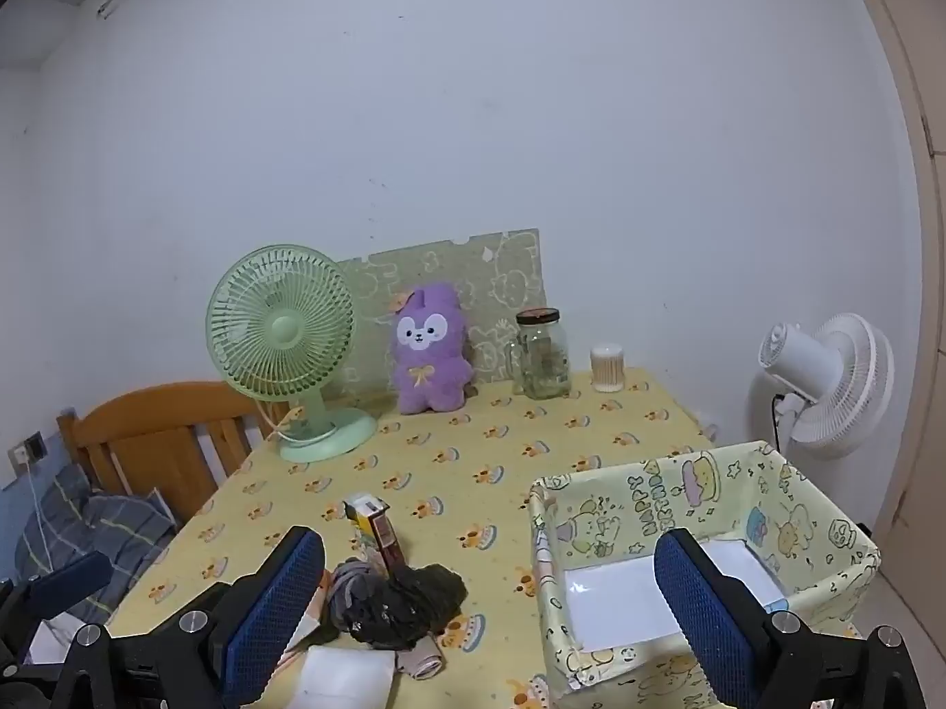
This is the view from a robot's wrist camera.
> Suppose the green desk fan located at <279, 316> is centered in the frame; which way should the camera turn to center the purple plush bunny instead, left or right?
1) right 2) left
1)
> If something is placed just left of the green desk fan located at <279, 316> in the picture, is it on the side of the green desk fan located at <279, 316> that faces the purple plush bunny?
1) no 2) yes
1)
